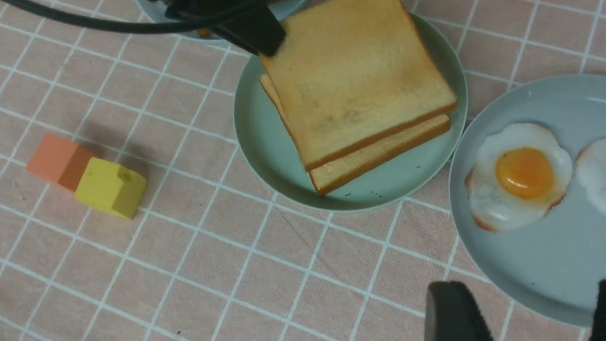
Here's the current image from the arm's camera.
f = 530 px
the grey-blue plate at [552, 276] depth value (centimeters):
36.7
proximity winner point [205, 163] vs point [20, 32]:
point [205, 163]
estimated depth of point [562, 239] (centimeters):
37.6
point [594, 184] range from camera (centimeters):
38.1
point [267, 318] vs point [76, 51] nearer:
point [267, 318]
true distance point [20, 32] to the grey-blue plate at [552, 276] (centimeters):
52.2
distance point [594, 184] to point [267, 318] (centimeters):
25.6
